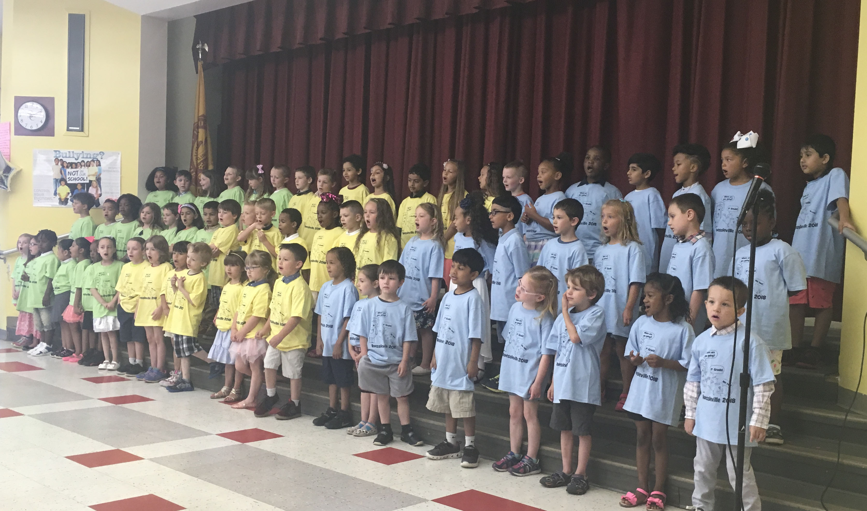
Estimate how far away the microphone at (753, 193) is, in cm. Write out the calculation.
Edges: (761, 162), (740, 225)
True size across the line of sight ≈ 21.5 cm
Size in the image = √((761 − 740)² + (225 − 162)²) = 66 px
Focal length ≈ 740 px
Distance = focal length × true size / size in the image = 740 × 21.5 / 66 = 241.1 cm
